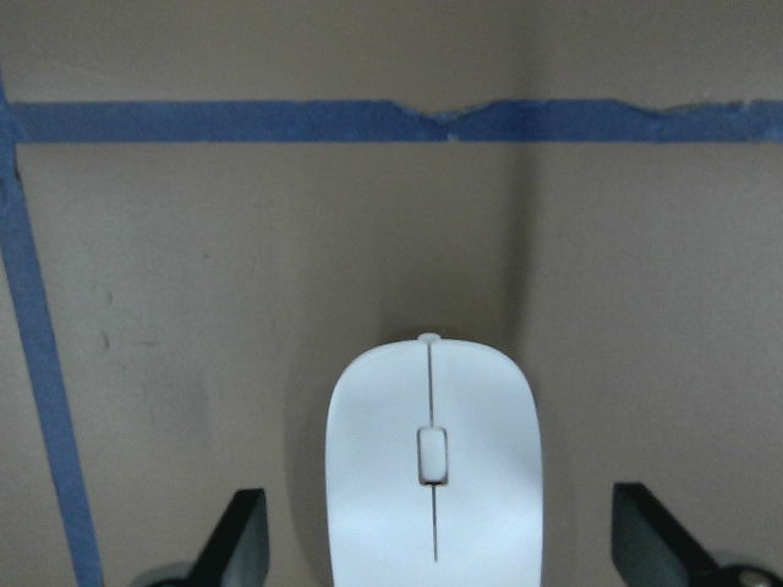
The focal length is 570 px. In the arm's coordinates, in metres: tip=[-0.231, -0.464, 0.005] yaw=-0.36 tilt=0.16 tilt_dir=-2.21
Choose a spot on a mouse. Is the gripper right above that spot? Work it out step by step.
Mouse: pixel (433, 457)
Where the gripper would land: (435, 498)
Offset right in the picture ~ -0.001 m
Offset up in the picture ~ 0.019 m
Picture right, in the arm's axes = (cos(yaw), sin(yaw)) = (cos(-0.36), sin(-0.36)) = (0.936, -0.352)
Picture up, in the arm's axes = (-sin(yaw), cos(yaw)) = (0.352, 0.936)
Move = offset right * picture right + offset up * picture up = -0.001 * (0.936, -0.352) + 0.019 * (0.352, 0.936) = (0.006, 0.018) m
New position = tip + move = (-0.231, -0.464) + (0.006, 0.018) = (-0.225, -0.446) m
Distance to move = sqrt(0.006**2 + 0.018**2) = 0.019 m
Lined up (within 0.02 m)? 0.019 < 0.02, so yes
